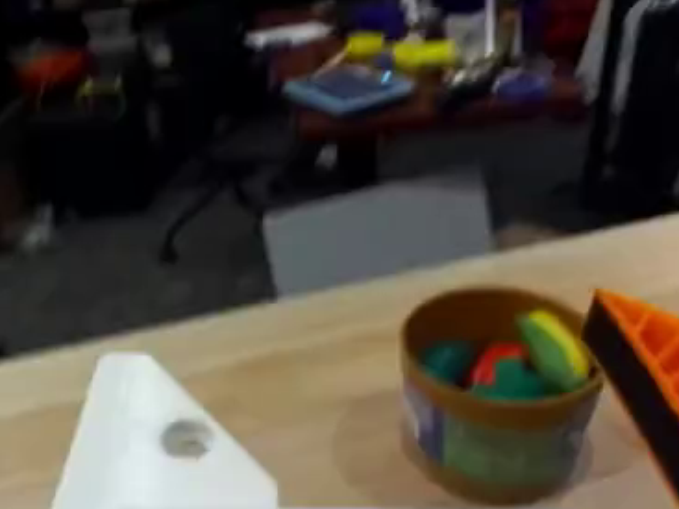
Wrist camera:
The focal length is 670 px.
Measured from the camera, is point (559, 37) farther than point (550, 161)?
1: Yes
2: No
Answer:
1: Yes
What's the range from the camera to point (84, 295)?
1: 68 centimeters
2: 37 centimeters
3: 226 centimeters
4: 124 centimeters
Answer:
3: 226 centimeters
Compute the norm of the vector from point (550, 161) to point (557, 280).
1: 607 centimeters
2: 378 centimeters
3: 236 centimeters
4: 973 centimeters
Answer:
3: 236 centimeters
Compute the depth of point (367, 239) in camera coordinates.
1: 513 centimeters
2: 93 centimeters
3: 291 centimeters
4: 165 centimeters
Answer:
4: 165 centimeters
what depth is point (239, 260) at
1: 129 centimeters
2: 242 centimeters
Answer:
2: 242 centimeters
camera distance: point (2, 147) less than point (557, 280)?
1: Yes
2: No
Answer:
2: No
